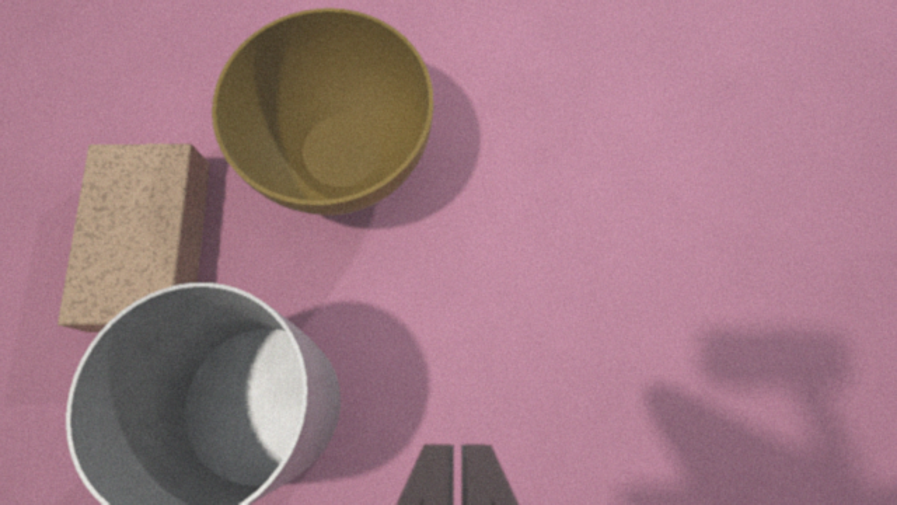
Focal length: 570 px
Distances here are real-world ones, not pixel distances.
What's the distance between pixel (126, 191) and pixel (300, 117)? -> About 10.2 centimetres.
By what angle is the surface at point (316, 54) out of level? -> About 65°.
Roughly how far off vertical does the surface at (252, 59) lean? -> About 6°.
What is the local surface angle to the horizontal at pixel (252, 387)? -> About 0°.
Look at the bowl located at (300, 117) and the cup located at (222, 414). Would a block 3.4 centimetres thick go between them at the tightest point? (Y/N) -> Y.
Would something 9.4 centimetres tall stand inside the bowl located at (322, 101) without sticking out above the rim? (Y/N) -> N.
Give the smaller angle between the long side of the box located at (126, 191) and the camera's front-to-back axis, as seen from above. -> About 2°.
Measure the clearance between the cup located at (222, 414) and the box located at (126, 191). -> About 1.6 centimetres.
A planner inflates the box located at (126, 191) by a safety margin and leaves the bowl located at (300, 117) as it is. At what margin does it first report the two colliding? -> About 2.8 centimetres.
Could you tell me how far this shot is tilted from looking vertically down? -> About 16°.
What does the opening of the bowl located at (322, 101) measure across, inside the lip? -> About 10.6 centimetres.
